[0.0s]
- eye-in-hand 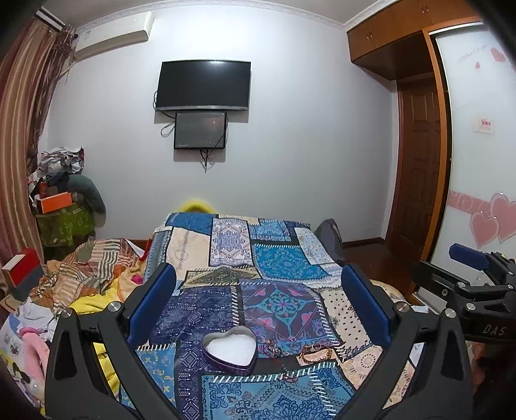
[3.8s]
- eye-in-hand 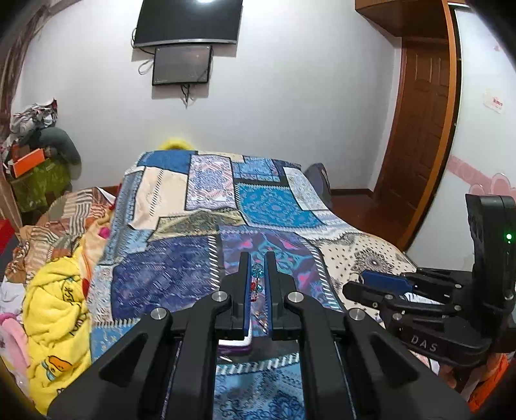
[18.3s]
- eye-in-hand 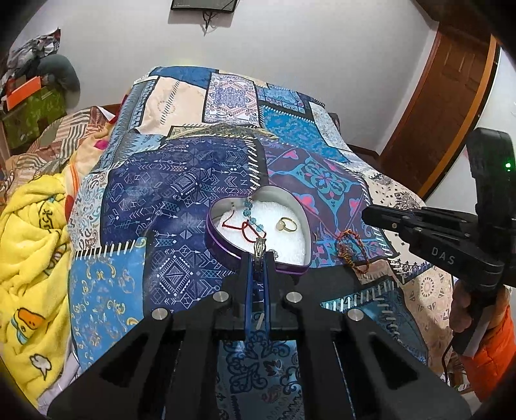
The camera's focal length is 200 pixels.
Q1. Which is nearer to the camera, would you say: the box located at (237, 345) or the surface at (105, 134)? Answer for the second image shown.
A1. the box located at (237, 345)

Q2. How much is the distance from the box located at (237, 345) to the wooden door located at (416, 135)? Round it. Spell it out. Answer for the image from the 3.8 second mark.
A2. two hundred fourteen centimetres

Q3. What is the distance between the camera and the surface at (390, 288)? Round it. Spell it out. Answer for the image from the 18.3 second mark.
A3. twenty centimetres

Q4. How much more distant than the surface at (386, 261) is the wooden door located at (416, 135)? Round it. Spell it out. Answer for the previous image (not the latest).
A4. one hundred two centimetres

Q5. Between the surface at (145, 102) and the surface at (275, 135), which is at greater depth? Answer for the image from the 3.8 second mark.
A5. the surface at (275, 135)

